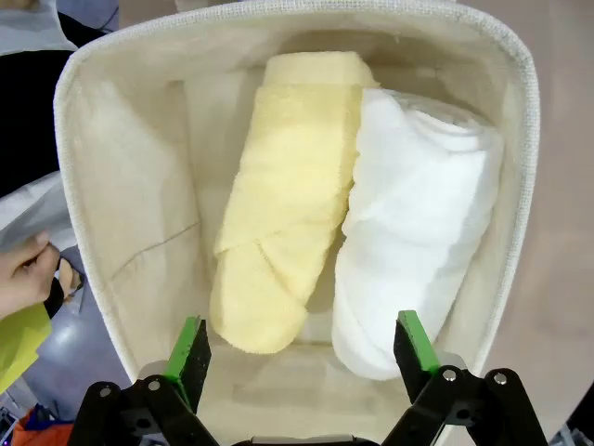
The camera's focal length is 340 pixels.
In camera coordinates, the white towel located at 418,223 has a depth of 0.172 m.
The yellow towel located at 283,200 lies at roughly 0.197 m from the camera.
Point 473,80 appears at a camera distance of 0.166 m.
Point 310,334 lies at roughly 0.326 m from the camera.
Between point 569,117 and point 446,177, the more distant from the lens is point 569,117.
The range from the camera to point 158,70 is 0.181 m.
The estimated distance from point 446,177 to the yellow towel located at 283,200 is 0.093 m.
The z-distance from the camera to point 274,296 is 0.220 m.
